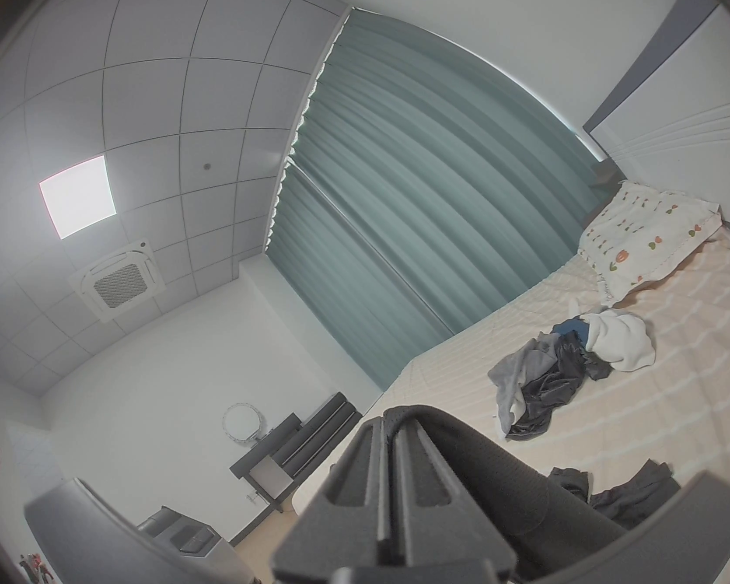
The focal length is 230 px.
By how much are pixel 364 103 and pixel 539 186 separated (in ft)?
4.870

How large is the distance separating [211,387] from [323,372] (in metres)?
1.530

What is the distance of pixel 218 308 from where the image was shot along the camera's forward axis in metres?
3.128

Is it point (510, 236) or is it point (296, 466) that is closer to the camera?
point (510, 236)

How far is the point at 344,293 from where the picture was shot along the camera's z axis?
270.7 centimetres

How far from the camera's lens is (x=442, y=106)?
125.6 centimetres

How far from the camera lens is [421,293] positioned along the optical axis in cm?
203.1

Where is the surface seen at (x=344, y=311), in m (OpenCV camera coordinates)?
(-0.265, 0.242, 2.859)

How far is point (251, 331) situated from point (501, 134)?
3.609m

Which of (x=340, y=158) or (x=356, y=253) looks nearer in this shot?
(x=340, y=158)

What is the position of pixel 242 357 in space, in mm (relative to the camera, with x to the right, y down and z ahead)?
(-1729, 894, 2919)

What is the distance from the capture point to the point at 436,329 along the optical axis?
2.088 m

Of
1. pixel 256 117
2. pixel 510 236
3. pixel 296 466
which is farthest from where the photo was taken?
pixel 296 466

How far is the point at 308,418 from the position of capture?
2780mm

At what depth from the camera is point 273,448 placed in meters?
2.191

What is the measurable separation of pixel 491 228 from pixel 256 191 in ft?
8.283

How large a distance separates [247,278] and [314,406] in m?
2.111

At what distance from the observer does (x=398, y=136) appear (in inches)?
60.73

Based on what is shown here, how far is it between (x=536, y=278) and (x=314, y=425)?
280.7cm

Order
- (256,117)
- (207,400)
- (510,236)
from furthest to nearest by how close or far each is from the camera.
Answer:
(207,400) > (256,117) > (510,236)

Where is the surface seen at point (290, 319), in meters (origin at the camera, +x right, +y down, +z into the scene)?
(-1.061, 0.378, 3.138)

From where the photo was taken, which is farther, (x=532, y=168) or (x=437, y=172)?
(x=437, y=172)

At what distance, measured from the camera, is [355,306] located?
2.683 metres
